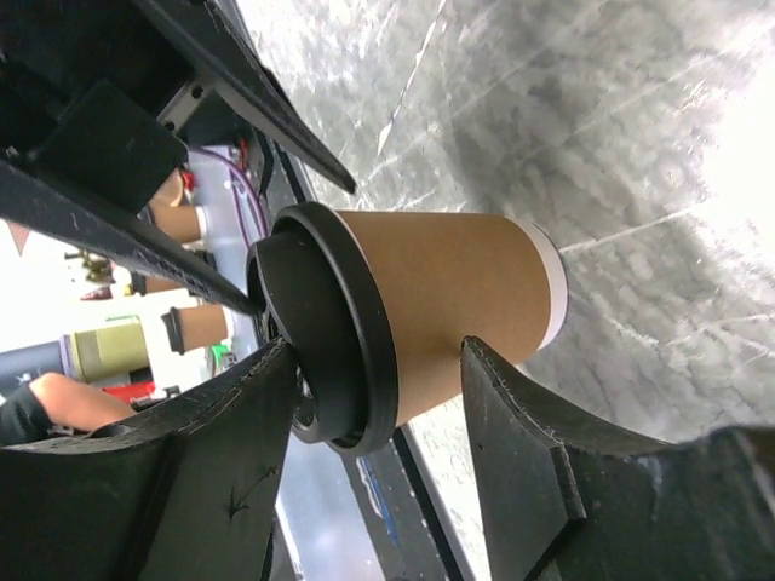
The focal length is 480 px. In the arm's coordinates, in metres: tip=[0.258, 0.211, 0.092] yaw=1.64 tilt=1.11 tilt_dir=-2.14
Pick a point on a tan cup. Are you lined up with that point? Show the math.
Tan cup: at (455, 275)
Spot straight below the gripper: (538, 306)
Error right in the picture ≈ 0.000 m
Error up in the picture ≈ 0.019 m
Picture right, in the arm's axes = (cos(yaw), sin(yaw)) = (cos(1.64), sin(1.64)) = (-0.069, 0.998)
Picture up, in the arm's axes = (-sin(yaw), cos(yaw)) = (-0.998, -0.069)
Move = error right × picture right + error up × picture up = 0.000 × (-0.069, 0.998) + 0.019 × (-0.998, -0.069) = (-0.019, -0.001) m
New position = tip + move = (0.258, 0.211) + (-0.019, -0.001) = (0.239, 0.210) m
Length of the move = √((-0.019)² + (-0.001)²) = 0.019 m
Lined up (within 0.02 m)? 0.019 < 0.02, so yes
